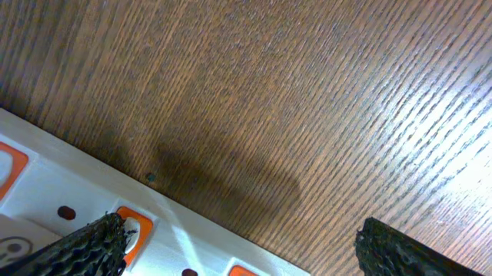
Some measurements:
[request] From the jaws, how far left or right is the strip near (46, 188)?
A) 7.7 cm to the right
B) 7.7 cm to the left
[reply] B
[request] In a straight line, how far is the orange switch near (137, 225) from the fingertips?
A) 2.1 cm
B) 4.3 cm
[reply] B
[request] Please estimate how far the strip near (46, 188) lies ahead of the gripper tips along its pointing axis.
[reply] 0.7 cm
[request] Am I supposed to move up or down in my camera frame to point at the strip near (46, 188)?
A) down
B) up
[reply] B
